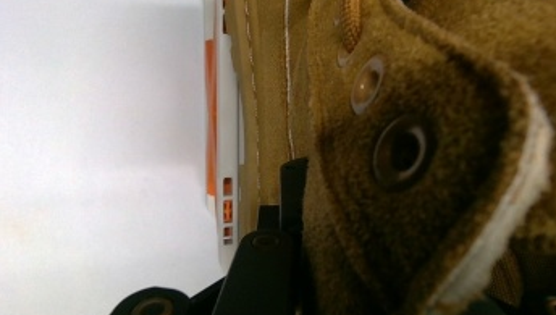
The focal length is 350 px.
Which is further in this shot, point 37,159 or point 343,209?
point 37,159

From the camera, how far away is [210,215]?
35.4cm

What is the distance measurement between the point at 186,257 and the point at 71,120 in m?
0.17

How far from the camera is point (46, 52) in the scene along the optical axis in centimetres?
31.2

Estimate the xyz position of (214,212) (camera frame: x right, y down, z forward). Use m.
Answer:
(-0.064, 0.055, 0.352)

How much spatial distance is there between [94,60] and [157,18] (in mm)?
68

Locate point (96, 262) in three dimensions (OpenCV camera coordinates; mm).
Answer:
(-172, 100, 332)

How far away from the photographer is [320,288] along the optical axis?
69 mm

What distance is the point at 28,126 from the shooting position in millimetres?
313

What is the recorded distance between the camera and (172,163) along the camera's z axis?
0.34 meters

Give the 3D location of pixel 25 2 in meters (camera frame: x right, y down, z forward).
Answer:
(-0.214, -0.131, 0.307)

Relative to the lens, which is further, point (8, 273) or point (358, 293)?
point (8, 273)

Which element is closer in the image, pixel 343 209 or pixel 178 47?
pixel 343 209

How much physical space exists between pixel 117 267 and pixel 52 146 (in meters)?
0.13

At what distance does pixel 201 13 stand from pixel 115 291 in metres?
0.28

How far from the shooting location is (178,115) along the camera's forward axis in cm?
34.0

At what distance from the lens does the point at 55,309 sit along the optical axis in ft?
1.07

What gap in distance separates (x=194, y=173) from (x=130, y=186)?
6.0 cm

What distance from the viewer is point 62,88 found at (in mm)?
316

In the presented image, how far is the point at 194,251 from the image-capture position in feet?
1.16

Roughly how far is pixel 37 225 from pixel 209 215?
5.96 inches
